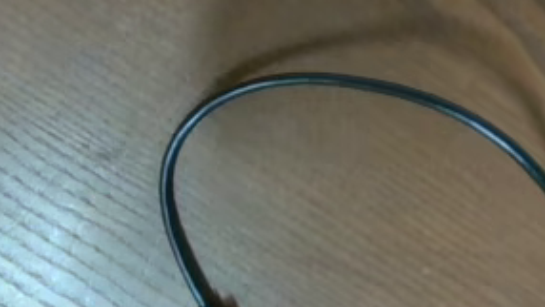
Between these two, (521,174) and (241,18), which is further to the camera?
(521,174)

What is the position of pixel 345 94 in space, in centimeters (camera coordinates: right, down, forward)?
(2.8, -2.3, 23.8)

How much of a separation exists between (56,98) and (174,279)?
0.082 meters

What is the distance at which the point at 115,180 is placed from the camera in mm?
233

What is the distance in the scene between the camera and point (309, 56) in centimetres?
23.5

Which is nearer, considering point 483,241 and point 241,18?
point 241,18

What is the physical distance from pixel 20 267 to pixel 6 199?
1.06 inches

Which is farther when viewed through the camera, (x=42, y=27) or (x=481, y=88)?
(x=481, y=88)

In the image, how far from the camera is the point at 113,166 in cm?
23.2

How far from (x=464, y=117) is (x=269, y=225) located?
3.40 inches

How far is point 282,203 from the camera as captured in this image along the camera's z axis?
0.790ft

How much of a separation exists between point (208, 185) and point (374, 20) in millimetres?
89

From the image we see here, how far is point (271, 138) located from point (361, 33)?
5.2 centimetres

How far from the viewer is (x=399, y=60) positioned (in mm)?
239

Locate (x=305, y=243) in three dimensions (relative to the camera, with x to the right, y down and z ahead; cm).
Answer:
(1.3, 3.5, 24.4)

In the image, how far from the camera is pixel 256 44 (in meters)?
0.232

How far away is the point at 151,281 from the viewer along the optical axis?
0.239 metres

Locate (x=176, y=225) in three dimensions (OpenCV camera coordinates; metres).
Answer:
(-0.037, 0.027, 0.236)

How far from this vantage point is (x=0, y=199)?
0.229m

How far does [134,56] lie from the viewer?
8.96 inches

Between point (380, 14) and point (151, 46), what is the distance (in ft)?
0.286
